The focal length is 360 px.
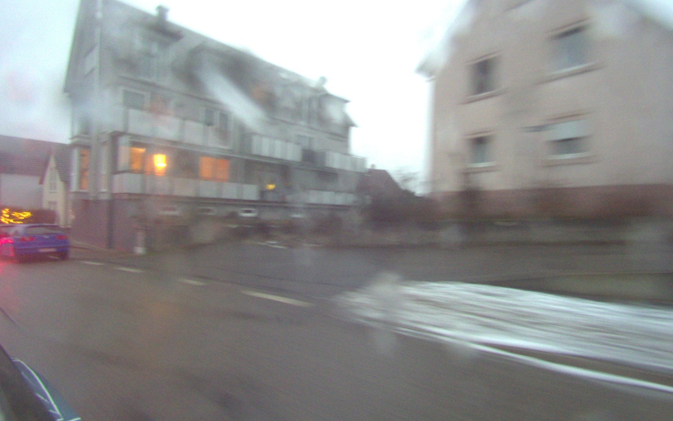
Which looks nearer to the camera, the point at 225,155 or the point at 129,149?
the point at 129,149

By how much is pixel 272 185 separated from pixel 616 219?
64.9 feet

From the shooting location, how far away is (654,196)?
902cm

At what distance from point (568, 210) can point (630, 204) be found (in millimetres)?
1354

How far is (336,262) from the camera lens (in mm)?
10057

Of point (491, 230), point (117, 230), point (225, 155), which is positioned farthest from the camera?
point (225, 155)

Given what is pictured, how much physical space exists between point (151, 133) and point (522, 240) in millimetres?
16753

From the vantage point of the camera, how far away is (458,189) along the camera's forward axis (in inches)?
543

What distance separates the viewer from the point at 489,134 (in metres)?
12.8

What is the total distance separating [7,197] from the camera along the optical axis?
109 feet

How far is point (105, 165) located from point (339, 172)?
14922 mm

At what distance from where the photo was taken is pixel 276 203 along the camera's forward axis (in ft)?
73.1

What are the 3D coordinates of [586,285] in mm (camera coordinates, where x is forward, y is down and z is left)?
(5858, 1168, -4015)

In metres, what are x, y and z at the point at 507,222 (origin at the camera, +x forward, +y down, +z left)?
(10.25, 0.33, -4.83)

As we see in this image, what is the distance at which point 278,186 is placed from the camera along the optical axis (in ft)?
82.6

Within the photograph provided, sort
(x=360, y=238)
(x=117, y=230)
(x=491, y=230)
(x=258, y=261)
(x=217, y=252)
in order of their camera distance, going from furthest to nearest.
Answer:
(x=117, y=230) > (x=217, y=252) > (x=360, y=238) > (x=258, y=261) > (x=491, y=230)

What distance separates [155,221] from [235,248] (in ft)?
13.3

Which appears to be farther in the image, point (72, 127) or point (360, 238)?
point (72, 127)

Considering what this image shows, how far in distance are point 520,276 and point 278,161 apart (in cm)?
1767

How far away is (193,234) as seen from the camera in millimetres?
15183

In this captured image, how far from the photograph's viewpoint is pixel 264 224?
708 inches

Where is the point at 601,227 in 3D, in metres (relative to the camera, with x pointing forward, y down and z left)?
(9.37, 0.42, -6.80)

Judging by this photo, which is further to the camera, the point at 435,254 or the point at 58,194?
the point at 58,194
